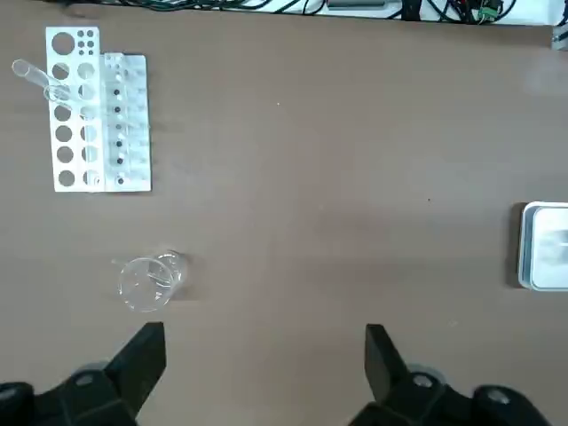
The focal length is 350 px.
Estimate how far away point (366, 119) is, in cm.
58.0
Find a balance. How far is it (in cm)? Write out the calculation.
Position in the image: (542, 246)
Edge pixels: (541, 201), (541, 291)
Apparent span = 291 - 201 = 90 px
True span ~ 14.9 cm
Distance = focal length * true span / apparent span = 350 * 14.9 / 90 = 57.9 cm
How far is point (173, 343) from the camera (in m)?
0.589
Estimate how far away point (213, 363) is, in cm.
59.3
